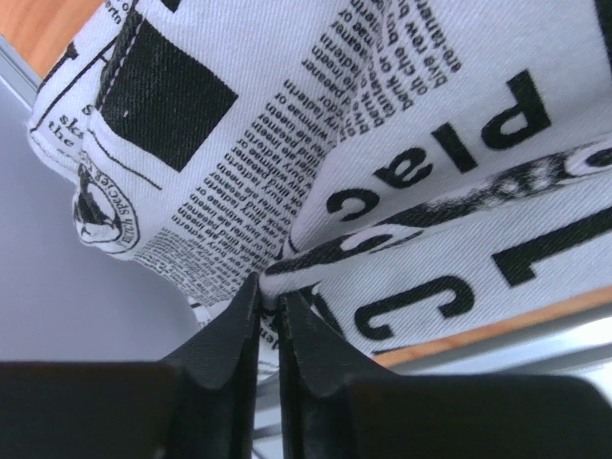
| the spot at (505, 261) distance from lens | 11.6 centimeters |
| depth reading for the spot at (384, 92) | 10.1 centimeters |
| closest to lens, the spot at (546, 20) or the spot at (449, 297) | the spot at (546, 20) |
| real distance the spot at (576, 373) to the spot at (505, 261) | 6.4 centimeters |
| spatial distance the spot at (113, 20) to the spot at (592, 110) | 11.7 centimeters |
| the spot at (113, 20) depth value | 10.7 centimeters |
